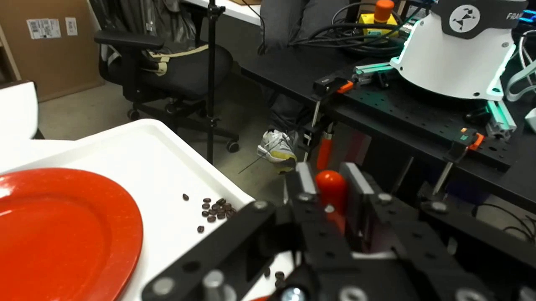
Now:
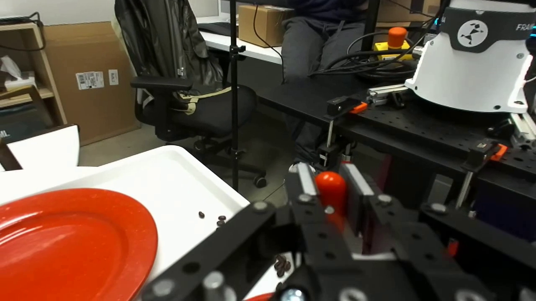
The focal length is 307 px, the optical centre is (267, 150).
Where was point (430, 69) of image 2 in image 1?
[418, 51]
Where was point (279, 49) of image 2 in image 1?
[256, 8]
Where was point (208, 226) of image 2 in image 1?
[193, 210]
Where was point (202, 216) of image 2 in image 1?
[187, 199]
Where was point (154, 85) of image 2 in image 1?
[122, 41]
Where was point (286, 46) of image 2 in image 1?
[265, 6]
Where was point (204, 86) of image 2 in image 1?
[176, 44]
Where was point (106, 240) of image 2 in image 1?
[86, 225]
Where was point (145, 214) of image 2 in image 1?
[126, 198]
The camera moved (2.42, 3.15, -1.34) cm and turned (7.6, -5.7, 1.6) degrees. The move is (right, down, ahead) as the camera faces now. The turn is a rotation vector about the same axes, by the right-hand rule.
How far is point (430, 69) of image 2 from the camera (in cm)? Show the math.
In image 1: (418, 51)
Lens distortion: small
Corrected for the turn = (418, 51) rotated by (-7.6, 5.7, -1.6) degrees = (449, 86)
Disparity in x = 449 − 430 = 19 px
Pixels from centre = 449 − 267 = 182 px
Depth = (focal length × move right − pixels from centre × move ahead) / disparity = (307 × 2.42 − 182 × (-1.34)) / 19 = (742.94 − (-243.88)) / 19 = 986.82 / 19 = 51.9 cm
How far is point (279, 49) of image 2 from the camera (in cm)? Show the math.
In image 1: (256, 8)
Lens distortion: small
Corrected for the turn = (256, 8) rotated by (-7.6, 5.7, -1.6) degrees = (283, 55)
Disparity in y = 55 − 49 = 6 px, too small to triangulate
Depth by eye ≈ 142.9 cm
